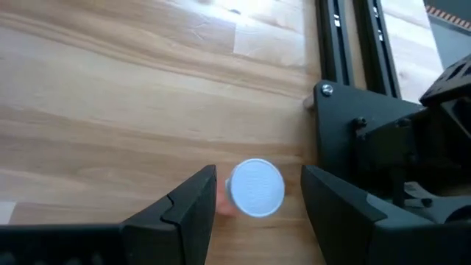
The white-capped bottle appears at a camera distance of 109 mm.
Relative to the jaws, the side-to-side position of the white-capped bottle is 3 mm to the left.
